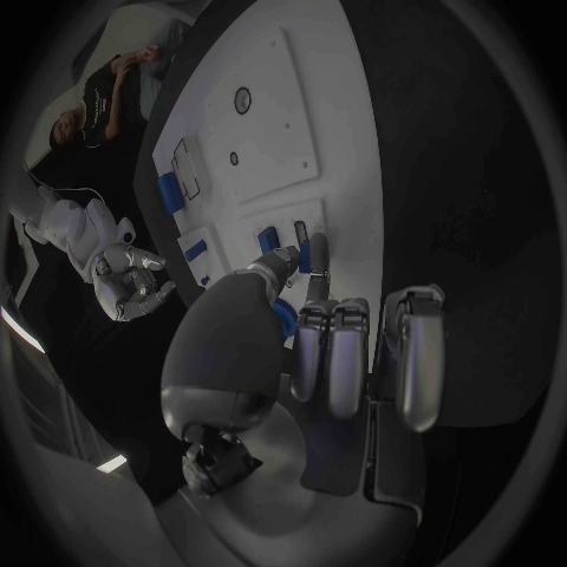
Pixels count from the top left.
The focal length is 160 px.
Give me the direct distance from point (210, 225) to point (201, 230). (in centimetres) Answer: Close to 1.9 cm.
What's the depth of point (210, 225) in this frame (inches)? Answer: About 9.1 in from the camera.
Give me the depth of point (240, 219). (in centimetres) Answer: Estimated at 19.6 cm.
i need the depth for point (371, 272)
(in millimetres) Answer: It's roughly 143 mm from the lens.
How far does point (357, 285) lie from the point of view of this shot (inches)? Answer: I'd estimate 6.2 in.
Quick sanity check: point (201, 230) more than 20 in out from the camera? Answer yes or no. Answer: No.
